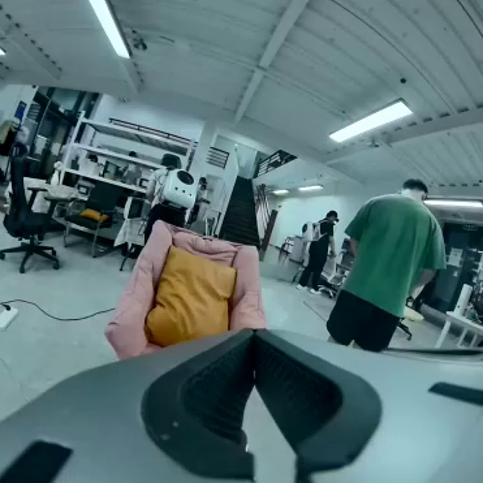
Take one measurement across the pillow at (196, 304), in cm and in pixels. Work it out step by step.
Real size: about 33.7 cm
Endpoints: (156, 292), (228, 315)
Apparent size = sqrt((228 - 156)^2 + (315 - 292)^2) = 76 px
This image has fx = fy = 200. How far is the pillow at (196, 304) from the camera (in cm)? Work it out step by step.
Depth = focal length * real size / apparent size = 200 * 33.7 / 76 = 88.7 cm
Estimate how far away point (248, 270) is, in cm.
108.4
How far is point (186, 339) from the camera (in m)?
0.69
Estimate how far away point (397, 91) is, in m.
1.57
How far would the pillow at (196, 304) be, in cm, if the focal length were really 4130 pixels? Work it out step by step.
Depth = focal length * real size / apparent size = 4130 * 33.7 / 76 = 1831.3 cm
